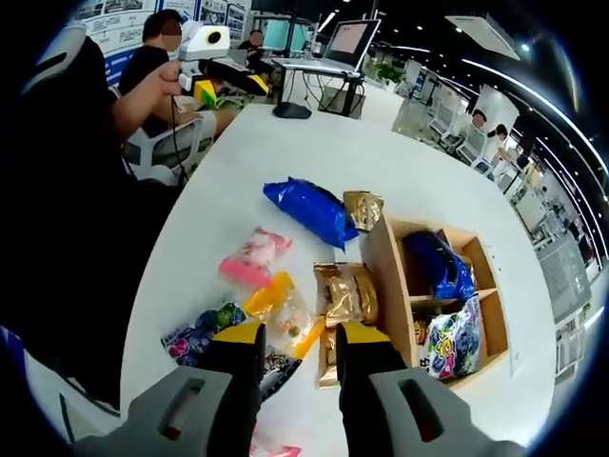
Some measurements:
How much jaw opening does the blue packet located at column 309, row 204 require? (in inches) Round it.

I'd say 2in.

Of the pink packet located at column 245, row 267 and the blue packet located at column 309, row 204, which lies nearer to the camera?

the pink packet

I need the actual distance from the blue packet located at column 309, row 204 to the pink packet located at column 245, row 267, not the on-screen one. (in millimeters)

Around 92mm, point to point.

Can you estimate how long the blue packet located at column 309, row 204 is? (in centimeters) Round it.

close to 11cm

